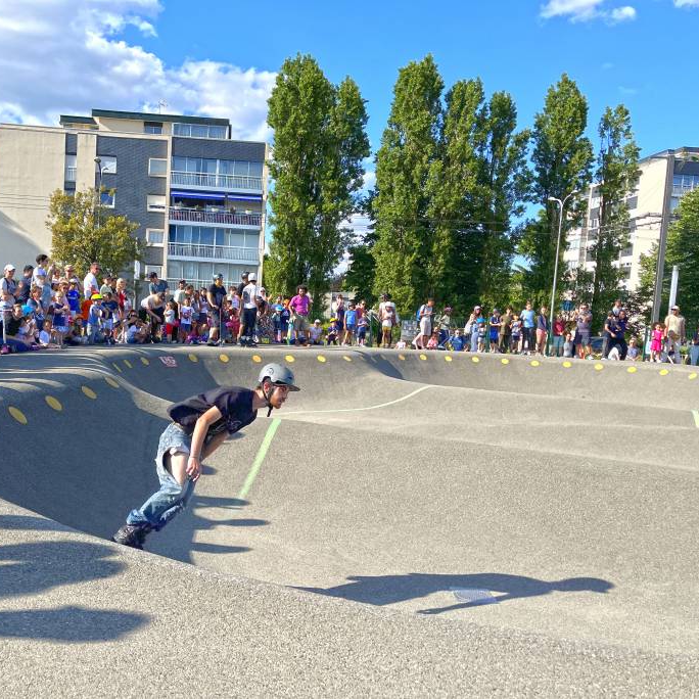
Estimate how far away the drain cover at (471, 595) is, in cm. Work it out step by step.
Endpoints: (452, 595), (496, 598)
True size ≈ 36.3 cm
Apparent size = √((496 − 452)² + (598 − 595)²) = 44 px
Focal length ≈ 700 px
Distance from the camera = focal length × true size ÷ apparent size = 700 × 36.3 ÷ 44 = 577.5 cm
